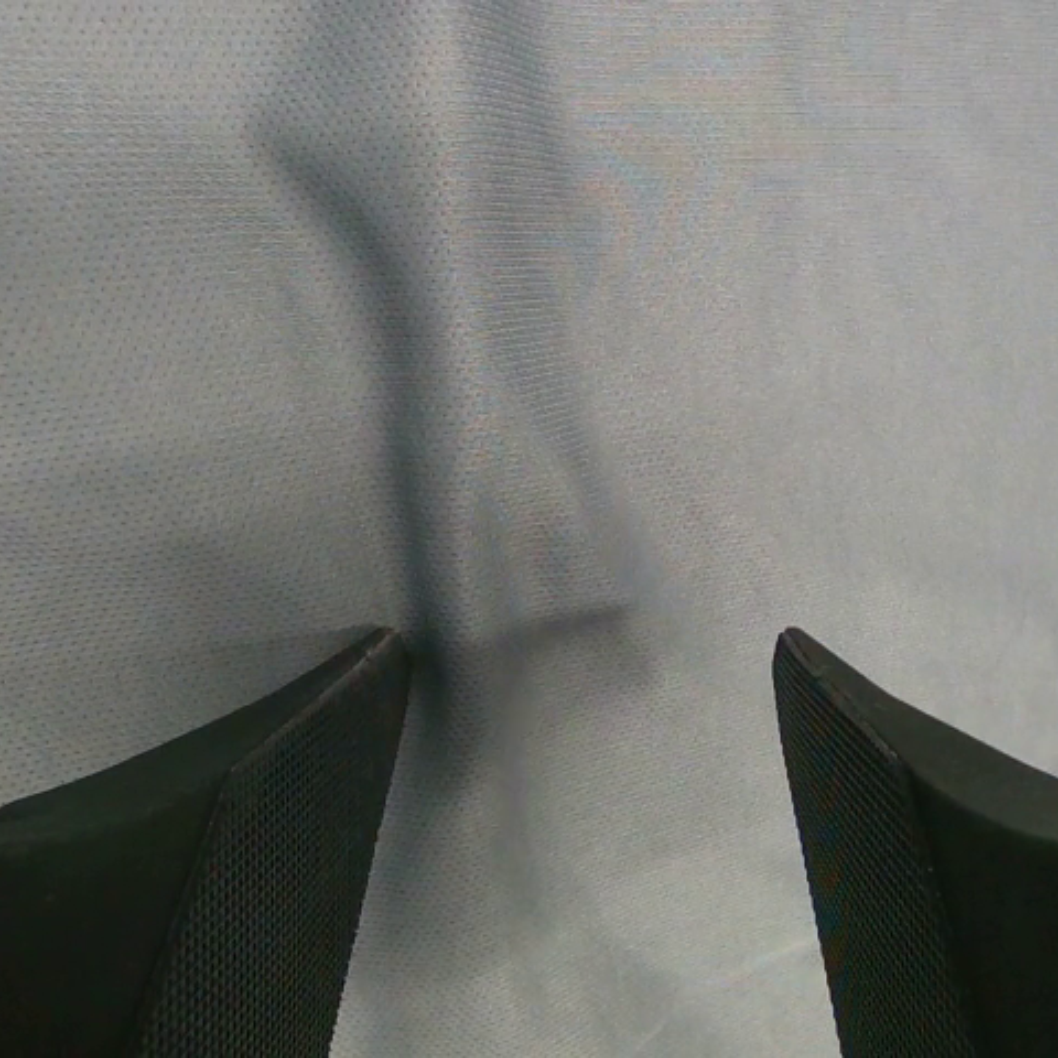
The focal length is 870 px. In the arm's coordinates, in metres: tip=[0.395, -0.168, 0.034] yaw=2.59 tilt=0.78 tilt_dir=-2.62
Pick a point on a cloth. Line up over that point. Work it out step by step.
Cloth: at (583, 342)
Where the gripper would land: (549, 621)
Error right in the image ≈ 0.007 m
Error up in the image ≈ 0.051 m
Image right, in the arm's axes = (cos(yaw), sin(yaw)) = (cos(2.59), sin(2.59)) = (-0.852, 0.524)
Image up, in the arm's axes = (-sin(yaw), cos(yaw)) = (-0.524, -0.852)
Move = error right × image right + error up × image up = 0.007 × (-0.852, 0.524) + 0.051 × (-0.524, -0.852) = (-0.033, -0.040) m
Goal = tip + move = (0.395, -0.168) + (-0.033, -0.040) = (0.362, -0.208) m
Length of the move = √((-0.033)² + (-0.040)²) = 0.052 m
Lined up to begin with (within 0.02 m)? 0.052 ≥ 0.02, so no
